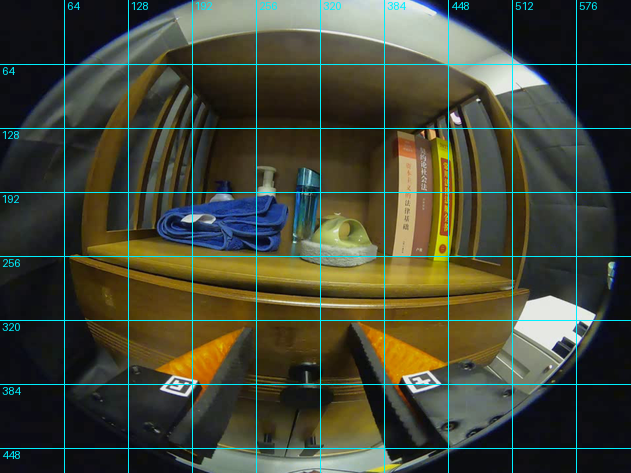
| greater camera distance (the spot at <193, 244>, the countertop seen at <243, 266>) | The spot at <193, 244> |
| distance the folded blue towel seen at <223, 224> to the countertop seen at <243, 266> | 95 mm |
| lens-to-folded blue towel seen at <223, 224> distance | 264 mm |
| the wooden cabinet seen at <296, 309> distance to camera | 142 mm |
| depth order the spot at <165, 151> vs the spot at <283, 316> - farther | The spot at <165, 151> |
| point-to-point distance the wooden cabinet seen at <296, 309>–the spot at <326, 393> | 72 mm |
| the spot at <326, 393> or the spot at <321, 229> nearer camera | The spot at <326, 393> |
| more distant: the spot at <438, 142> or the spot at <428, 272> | The spot at <438, 142> |
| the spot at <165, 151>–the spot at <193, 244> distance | 211 mm |
